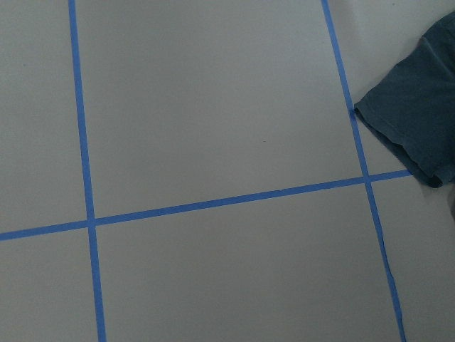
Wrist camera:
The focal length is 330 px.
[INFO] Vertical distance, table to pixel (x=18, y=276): 0 millimetres
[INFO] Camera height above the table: 471 millimetres
